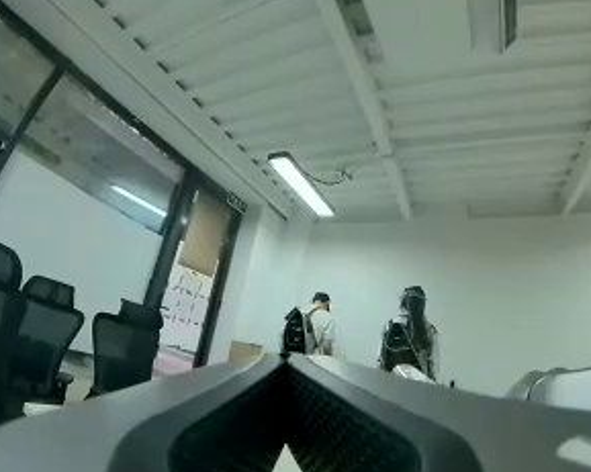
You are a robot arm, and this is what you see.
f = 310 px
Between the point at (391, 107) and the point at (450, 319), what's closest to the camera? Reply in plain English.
Checking the point at (391, 107) against the point at (450, 319), the one with less depth is the point at (391, 107).
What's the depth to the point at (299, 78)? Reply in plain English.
The camera is separated from the point at (299, 78) by 2.14 m.
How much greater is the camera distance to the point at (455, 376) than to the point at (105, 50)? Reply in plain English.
With the point at (105, 50) set to zero depth, the point at (455, 376) sits at 1.10 m.
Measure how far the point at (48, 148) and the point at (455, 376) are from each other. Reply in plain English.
A string stretched from the point at (48, 148) to the point at (455, 376) would measure 4.14 m.
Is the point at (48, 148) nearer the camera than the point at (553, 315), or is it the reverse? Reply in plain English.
The point at (48, 148) and the point at (553, 315) differ in depth, and the closer of them is the point at (48, 148).
